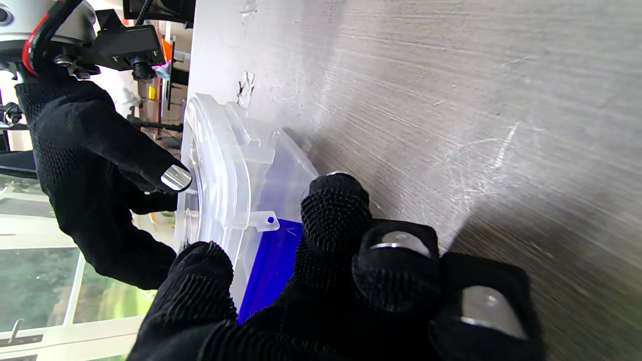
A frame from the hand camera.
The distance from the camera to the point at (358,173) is 15.2 cm.
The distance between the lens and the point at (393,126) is 13.2 cm.
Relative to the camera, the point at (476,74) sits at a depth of 10.0 cm.
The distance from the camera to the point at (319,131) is 18.6 cm.
